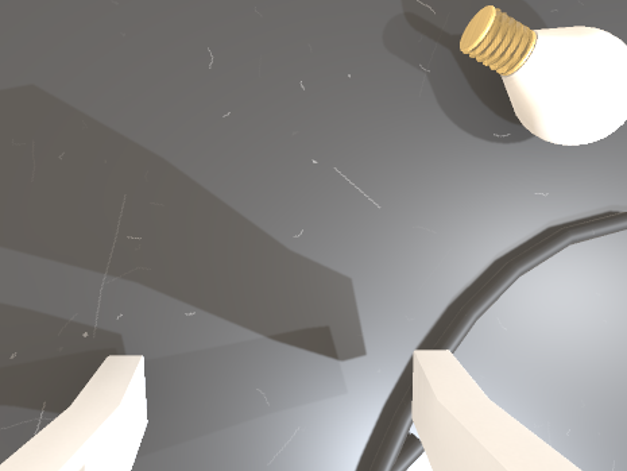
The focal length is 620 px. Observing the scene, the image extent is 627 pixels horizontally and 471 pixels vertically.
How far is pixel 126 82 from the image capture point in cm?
15.1

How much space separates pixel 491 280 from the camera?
17.9 cm

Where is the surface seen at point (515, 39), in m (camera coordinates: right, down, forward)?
(0.052, -0.050, 0.160)

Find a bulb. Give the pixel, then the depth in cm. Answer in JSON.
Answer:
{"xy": [557, 76], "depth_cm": 15.9}

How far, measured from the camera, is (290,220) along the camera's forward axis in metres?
0.16

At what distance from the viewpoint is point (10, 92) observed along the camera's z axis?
14.3 centimetres

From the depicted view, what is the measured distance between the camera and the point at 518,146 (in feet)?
0.61

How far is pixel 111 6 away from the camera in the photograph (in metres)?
0.15

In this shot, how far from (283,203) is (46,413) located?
7.6 centimetres

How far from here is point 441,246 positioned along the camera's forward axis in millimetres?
178

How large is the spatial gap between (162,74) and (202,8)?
0.02 metres

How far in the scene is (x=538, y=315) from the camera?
188 mm

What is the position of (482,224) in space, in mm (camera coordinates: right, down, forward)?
(48, -3, 182)
